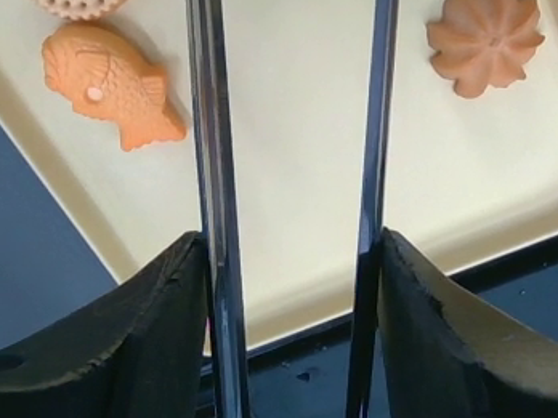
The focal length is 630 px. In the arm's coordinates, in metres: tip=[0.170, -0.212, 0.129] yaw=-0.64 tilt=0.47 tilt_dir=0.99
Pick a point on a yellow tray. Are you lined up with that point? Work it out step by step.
Yellow tray: pixel (494, 173)
Spot straight below the gripper: (304, 102)
Gap right in the image ~ 0.081 m
Gap up in the image ~ -0.032 m
Image right, in the arm's axes = (cos(yaw), sin(yaw)) = (cos(-0.64), sin(-0.64)) = (0.802, -0.597)
Image up, in the arm's axes = (-sin(yaw), cos(yaw)) = (0.597, 0.802)
Move = gap right * image right + gap up * image up = 0.081 * (0.802, -0.597) + (-0.032) * (0.597, 0.802) = (0.046, -0.074) m
Target = tip + move = (0.170, -0.212) + (0.046, -0.074) = (0.216, -0.286) m
Length of the move = sqrt(0.046**2 + (-0.074)**2) = 0.087 m
Lined up (within 0.02 m)? 0.087 >= 0.02, so no
